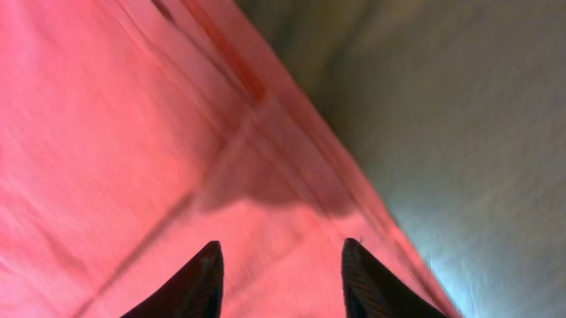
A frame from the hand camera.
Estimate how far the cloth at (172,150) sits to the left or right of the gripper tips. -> 2.0in left
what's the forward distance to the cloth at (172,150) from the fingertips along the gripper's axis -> Roughly 2.0in
